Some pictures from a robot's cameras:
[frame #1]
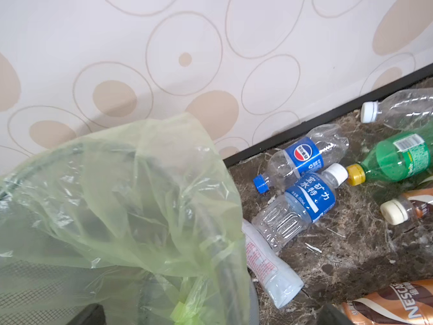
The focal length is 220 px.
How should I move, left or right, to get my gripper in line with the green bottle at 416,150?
With respect to the fingers, the green bottle at 416,150 is located on the right.

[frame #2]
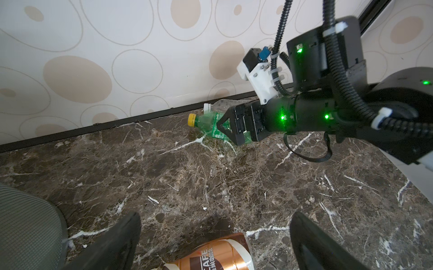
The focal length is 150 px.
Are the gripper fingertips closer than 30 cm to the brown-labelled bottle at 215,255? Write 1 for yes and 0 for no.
1

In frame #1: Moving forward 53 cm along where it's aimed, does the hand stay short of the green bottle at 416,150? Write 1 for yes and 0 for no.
0

